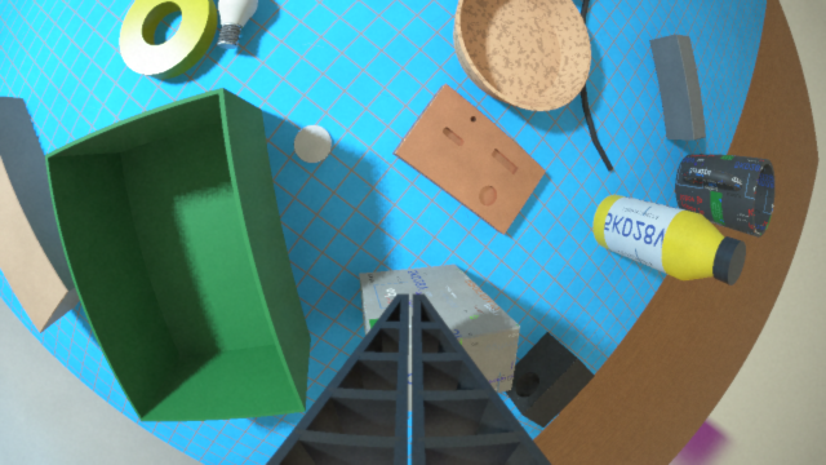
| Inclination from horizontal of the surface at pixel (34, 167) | 90 degrees |
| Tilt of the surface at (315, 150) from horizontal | 0 degrees |
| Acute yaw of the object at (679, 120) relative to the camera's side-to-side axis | 76 degrees |
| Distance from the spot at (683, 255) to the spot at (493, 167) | 147 mm |
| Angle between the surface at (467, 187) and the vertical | 90 degrees |
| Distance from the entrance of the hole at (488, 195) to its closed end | 5 mm |
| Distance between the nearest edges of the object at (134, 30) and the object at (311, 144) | 89 mm |
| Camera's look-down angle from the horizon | 72 degrees |
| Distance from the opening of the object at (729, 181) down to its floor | 98 mm |
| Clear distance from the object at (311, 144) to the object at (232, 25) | 70 mm |
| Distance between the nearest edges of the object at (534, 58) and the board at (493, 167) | 13 mm |
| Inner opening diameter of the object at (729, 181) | 67 mm |
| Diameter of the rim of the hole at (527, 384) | 24 mm |
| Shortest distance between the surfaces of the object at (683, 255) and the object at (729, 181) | 59 mm |
